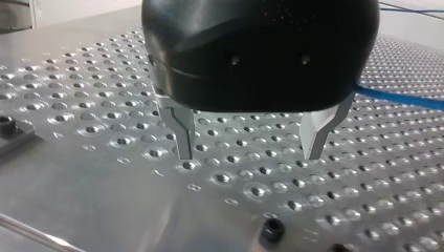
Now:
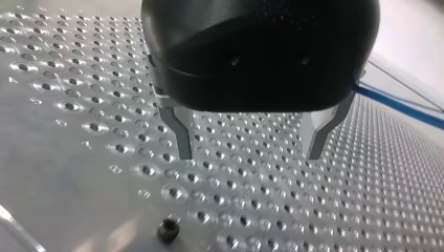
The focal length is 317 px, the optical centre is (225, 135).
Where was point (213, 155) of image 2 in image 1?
[270, 141]
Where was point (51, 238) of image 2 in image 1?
out of view
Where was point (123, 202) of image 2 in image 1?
[218, 217]
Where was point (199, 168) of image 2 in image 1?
[265, 158]
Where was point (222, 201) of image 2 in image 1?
[302, 182]
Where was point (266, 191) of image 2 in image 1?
[334, 158]
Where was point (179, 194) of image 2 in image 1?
[262, 191]
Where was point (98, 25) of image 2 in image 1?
[104, 51]
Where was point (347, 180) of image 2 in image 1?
[398, 119]
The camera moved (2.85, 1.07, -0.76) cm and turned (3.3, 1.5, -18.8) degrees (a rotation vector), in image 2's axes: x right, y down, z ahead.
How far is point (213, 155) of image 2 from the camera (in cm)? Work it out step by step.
Match in image 1: (270, 141)
Lens distortion: small
Without the rotation = (270, 141) rotated by (-3.3, -1.5, 18.8) degrees = (255, 172)
Parallax in x = 255 − 213 = 42 px
Pixels from centre = 255 − 225 = 30 px
Depth = (focal length × move right − pixels from centre × move ahead) / parallax = (317 × 2.85 − 30 × (-0.76)) / 42 = (903.45 − (-22.8)) / 42 = 926.25 / 42 = 22.1 cm
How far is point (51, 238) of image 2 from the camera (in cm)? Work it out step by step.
Match in image 1: out of view, so can't triangulate
Depth ≈ 12.2 cm
